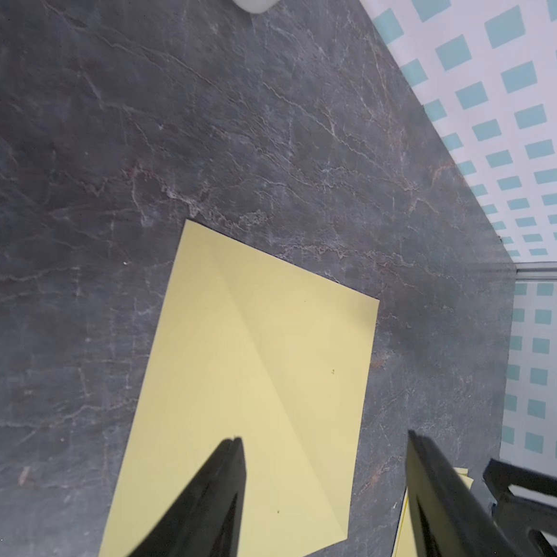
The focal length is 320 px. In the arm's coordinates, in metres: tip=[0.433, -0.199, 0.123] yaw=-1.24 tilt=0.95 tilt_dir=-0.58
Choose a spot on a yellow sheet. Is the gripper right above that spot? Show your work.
Yellow sheet: at (263, 343)
Spot straight below the gripper: (171, 392)
Offset right in the image ≈ 0.058 m
Offset up in the image ≈ 0.017 m
Image right, in the arm's axes = (cos(yaw), sin(yaw)) = (cos(-1.24), sin(-1.24)) = (0.325, -0.946)
Image up, in the arm's axes = (-sin(yaw), cos(yaw)) = (0.946, 0.325)
Move = offset right * image right + offset up * image up = 0.058 * (0.325, -0.946) + 0.017 * (0.946, 0.325) = (0.035, -0.049) m
Target = tip + move = (0.433, -0.199) + (0.035, -0.049) = (0.468, -0.248) m
Distance to move = sqrt(0.035^2 + (-0.049)^2) = 0.060 m
Lined up (within 0.02 m)? 0.060 >= 0.02, so no
